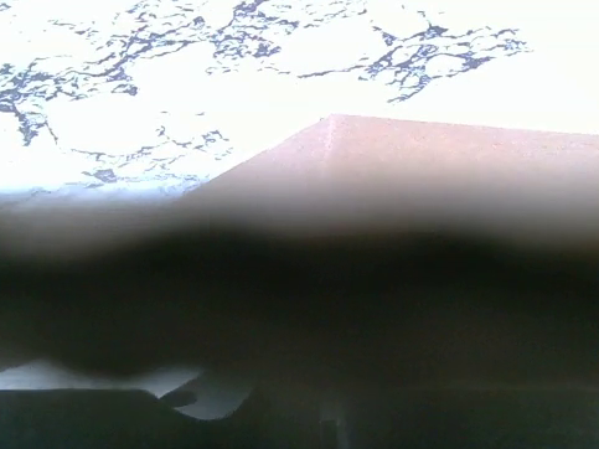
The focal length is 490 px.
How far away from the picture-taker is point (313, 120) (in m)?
0.183

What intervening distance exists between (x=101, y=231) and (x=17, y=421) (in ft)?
0.520

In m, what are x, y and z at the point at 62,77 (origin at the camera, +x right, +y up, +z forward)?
(-0.088, 0.054, 0.188)

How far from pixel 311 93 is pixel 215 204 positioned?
5.5 centimetres

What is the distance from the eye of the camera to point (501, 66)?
18.4 centimetres

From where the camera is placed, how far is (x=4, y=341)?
17.8cm

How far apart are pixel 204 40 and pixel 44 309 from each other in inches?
4.52

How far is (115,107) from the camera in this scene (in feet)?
0.611

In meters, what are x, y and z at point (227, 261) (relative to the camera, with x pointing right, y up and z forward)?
(-0.026, -0.014, 0.180)

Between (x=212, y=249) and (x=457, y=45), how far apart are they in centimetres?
12.1

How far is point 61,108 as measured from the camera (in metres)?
0.187

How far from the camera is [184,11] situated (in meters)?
0.189

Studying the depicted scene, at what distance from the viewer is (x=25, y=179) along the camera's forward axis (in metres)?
0.184

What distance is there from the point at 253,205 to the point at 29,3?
0.114 m

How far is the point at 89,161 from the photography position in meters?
0.184

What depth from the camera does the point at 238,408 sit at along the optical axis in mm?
67

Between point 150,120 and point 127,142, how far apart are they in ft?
0.038

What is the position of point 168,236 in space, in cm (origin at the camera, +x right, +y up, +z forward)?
(-4.8, -0.4, 18.1)
